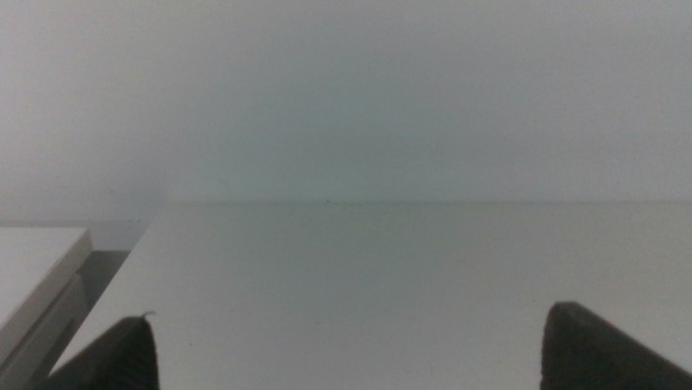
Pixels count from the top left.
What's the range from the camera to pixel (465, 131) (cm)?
62.3 cm
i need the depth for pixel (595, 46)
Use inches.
23.0 in
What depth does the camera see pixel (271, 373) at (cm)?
41.7 cm
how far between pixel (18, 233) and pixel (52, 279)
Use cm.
9.7 cm
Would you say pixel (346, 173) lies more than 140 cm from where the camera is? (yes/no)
no
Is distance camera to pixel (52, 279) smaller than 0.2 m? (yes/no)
no
